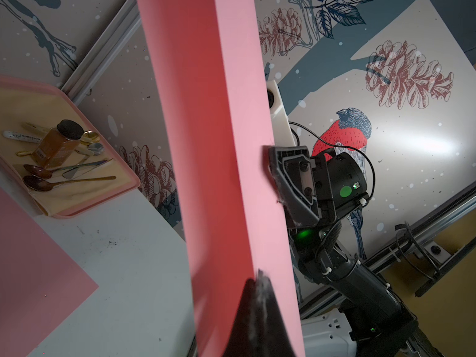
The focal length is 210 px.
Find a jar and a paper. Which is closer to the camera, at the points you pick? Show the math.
Jar: pixel (59, 142), depth: about 43.5 cm
Paper: pixel (26, 285), depth: about 32.2 cm
Compare the depths: 32.2 < 43.5
Answer: paper
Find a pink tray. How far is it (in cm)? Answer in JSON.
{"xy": [108, 195], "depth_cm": 53.7}
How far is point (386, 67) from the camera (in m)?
0.57
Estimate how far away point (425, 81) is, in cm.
57.1
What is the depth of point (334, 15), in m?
0.56
